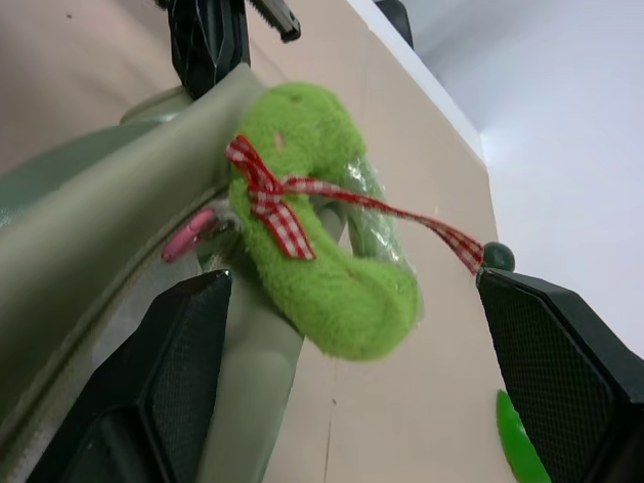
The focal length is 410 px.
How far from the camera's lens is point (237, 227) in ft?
0.378

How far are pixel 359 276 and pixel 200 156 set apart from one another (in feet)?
0.180

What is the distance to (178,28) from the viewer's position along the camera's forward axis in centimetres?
15.4

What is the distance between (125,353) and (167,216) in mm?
46

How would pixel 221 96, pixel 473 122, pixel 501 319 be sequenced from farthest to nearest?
pixel 473 122, pixel 221 96, pixel 501 319

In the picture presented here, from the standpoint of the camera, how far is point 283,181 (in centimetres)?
11.5

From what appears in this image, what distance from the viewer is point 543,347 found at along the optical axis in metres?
0.073

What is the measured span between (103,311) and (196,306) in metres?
0.027

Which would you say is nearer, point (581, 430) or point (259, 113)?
point (581, 430)

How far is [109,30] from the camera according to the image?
0.914ft

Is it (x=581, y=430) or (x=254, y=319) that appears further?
(x=254, y=319)

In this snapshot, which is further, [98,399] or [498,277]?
[498,277]

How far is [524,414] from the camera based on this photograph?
80 millimetres

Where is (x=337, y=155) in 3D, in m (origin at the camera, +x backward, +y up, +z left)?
(-0.129, 0.027, -0.005)

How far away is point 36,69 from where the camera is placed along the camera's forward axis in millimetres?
232

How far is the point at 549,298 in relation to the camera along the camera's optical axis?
0.074 metres

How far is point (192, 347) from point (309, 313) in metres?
0.040

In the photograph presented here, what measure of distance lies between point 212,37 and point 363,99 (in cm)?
41.7

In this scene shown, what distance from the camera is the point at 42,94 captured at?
0.229 metres

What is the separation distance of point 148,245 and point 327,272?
1.82 inches

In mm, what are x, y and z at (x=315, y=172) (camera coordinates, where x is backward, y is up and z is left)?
(-127, 21, 2)

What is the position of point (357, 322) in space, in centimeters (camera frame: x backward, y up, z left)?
(-10.9, -2.2, -1.0)

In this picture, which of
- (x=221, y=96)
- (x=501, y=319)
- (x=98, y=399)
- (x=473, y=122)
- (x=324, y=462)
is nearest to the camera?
(x=98, y=399)
